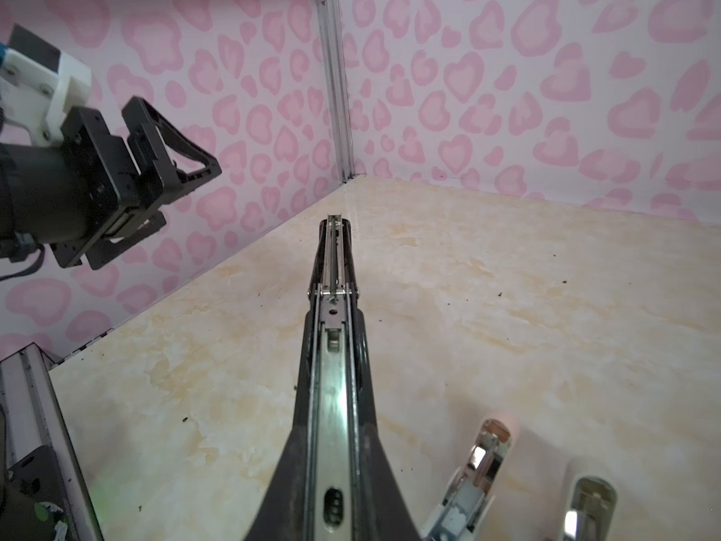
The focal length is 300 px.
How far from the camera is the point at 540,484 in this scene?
0.242 meters

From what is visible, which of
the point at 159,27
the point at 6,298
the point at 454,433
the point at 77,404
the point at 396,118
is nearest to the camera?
the point at 454,433

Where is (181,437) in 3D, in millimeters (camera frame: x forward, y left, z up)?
(285, 180, -157)

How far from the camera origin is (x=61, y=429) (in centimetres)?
29.7

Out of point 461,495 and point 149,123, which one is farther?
point 461,495

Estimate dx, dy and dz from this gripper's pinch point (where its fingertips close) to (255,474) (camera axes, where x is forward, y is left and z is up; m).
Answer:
(0.163, 0.082, -0.116)

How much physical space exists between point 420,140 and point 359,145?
17.4cm

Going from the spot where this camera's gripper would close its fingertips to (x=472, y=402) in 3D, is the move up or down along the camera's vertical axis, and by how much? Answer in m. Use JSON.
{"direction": "down", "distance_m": 0.065}

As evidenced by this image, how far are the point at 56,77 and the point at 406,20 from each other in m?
0.604

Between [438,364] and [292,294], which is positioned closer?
[438,364]

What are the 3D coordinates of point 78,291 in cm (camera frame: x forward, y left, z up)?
(43.7, 45.0, -3.1)

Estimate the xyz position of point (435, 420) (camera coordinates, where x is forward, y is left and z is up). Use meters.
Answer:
(0.284, -0.067, -0.128)

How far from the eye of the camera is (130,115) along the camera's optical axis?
0.623ft

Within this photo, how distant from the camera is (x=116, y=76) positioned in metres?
0.415

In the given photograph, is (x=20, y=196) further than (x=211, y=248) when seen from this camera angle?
No

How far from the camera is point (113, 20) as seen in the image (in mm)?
397

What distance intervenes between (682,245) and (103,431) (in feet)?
2.413

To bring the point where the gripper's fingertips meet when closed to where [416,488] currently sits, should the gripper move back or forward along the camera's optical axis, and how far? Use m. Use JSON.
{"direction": "forward", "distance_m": 0.151}

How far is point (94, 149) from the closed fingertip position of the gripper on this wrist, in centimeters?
20.8

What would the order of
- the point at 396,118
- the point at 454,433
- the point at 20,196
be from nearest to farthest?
the point at 20,196, the point at 454,433, the point at 396,118

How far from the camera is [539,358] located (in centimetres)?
32.6

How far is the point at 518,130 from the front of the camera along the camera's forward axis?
0.584m

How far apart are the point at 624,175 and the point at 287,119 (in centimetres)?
62.8

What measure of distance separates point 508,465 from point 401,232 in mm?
364

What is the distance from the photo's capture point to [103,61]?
39.9 cm

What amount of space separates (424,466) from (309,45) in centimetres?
76.3

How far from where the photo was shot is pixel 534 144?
58.0 cm
